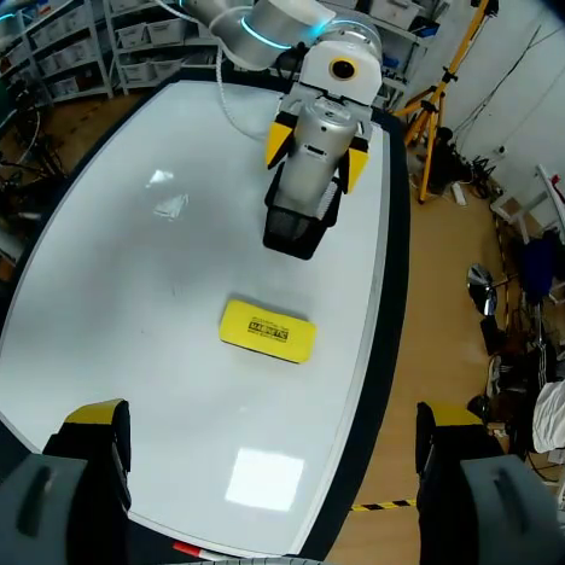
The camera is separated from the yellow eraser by 28.7 centimetres.
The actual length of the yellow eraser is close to 10.8 centimetres.
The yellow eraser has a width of 4.7 centimetres.
